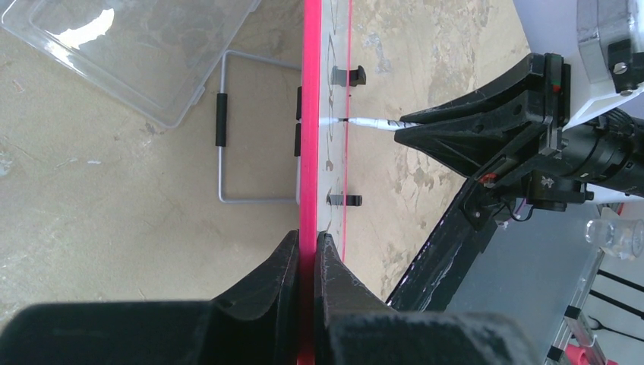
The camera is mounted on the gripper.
### I need to know: is the point at (580,198) over 20 centimetres from the camera? Answer yes or no.
yes

### Distance of the point at (518,236) from camera < 100 centimetres? Answer yes or no.
yes

### From the camera, how far is the point at (196,324)? Say it as you would aloud.
three centimetres

### How much is the distance from the point at (580,198) to the point at (496,138)? Say it as you would aloud.
thirty-one centimetres

### Would you say the point at (143,46) sits under 39 centimetres away from the camera? Answer yes or no.
yes

### Is the point at (443,51) more remote from the camera than the point at (161,341)? Answer yes or no.
yes

### The point at (496,138) is how far from the camera? Say it as you would aloud.
twenty-five centimetres

